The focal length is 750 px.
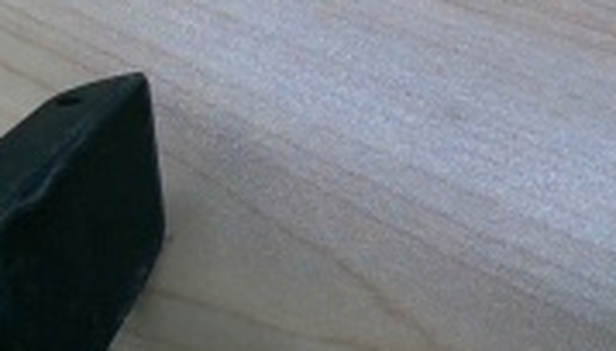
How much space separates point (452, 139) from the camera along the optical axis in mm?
106

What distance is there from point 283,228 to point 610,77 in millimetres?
53

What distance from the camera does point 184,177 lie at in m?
0.109

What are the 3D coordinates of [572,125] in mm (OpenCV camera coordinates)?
(38, -7, 104)

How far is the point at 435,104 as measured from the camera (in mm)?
108

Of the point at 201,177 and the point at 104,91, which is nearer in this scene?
the point at 104,91

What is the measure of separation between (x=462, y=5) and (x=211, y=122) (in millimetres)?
42

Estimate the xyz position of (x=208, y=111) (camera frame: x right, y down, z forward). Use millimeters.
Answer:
(-14, -10, 112)

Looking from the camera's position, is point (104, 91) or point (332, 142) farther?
point (332, 142)

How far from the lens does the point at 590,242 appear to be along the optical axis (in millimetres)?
99

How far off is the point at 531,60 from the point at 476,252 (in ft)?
0.101

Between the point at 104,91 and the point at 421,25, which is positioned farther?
the point at 421,25

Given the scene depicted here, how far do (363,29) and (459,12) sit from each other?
1.5 centimetres

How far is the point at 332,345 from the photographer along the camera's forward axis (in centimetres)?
9.8

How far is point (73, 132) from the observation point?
7.2 centimetres

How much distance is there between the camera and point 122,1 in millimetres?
120

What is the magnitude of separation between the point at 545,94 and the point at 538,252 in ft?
0.078

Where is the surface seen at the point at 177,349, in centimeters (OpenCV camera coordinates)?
(-1.6, 2.2, 10.1)

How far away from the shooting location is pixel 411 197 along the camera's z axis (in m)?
0.104

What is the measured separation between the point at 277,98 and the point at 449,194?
1.14 inches

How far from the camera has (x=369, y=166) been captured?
0.106m
